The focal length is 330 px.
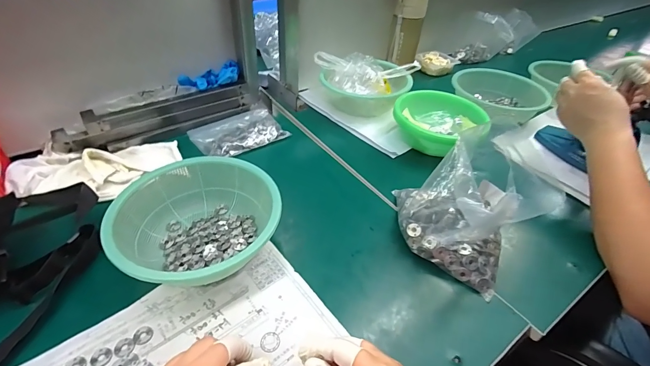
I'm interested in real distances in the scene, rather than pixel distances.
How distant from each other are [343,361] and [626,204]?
0.41 m

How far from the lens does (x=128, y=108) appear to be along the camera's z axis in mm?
553

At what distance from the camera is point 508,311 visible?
36.0cm

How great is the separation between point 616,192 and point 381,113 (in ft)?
1.26

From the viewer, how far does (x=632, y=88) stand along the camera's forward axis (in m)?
0.65

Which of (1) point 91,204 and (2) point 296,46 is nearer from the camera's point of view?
(1) point 91,204

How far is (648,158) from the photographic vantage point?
617 millimetres

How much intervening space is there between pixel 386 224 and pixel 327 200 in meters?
0.09

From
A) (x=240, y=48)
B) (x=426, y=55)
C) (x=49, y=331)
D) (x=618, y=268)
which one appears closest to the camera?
(x=49, y=331)

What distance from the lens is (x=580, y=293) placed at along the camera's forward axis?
389 mm

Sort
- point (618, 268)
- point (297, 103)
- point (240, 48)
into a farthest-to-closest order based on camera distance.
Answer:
point (297, 103), point (240, 48), point (618, 268)

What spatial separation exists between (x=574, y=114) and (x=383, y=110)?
309 mm

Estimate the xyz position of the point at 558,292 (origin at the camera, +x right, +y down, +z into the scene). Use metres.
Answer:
(0.283, 0.132, 0.395)

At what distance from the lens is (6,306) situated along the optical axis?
336mm

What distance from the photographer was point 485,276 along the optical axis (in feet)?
1.24

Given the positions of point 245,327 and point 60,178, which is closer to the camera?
point 245,327

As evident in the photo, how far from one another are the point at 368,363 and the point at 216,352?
120 mm

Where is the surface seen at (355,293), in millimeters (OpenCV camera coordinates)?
(37, 133, 396)

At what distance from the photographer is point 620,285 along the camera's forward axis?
0.40 meters

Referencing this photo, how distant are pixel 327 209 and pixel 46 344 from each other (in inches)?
13.46

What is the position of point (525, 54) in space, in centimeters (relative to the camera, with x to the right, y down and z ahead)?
(64.6, -41.5, 105.6)

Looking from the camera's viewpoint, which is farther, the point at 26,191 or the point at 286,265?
the point at 26,191

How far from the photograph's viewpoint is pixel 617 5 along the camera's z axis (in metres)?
1.48
